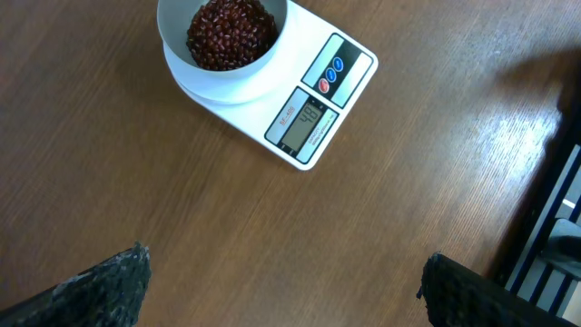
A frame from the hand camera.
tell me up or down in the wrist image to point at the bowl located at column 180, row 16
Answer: up
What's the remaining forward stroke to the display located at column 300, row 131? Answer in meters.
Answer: 0.231
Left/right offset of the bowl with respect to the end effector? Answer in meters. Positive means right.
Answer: -0.110
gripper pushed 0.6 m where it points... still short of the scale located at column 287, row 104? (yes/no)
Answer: no
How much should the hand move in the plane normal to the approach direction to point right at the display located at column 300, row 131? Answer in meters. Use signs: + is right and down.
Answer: (0.010, 0.036)
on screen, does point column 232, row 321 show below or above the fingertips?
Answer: below
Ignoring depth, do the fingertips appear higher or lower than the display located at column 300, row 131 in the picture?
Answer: lower
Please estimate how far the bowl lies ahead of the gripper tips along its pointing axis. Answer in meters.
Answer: 0.254
